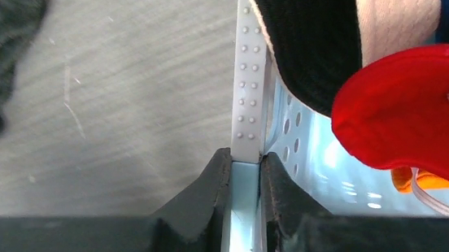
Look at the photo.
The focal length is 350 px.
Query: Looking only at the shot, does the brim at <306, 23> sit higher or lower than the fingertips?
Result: higher
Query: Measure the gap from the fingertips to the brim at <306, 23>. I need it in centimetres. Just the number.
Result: 6.1
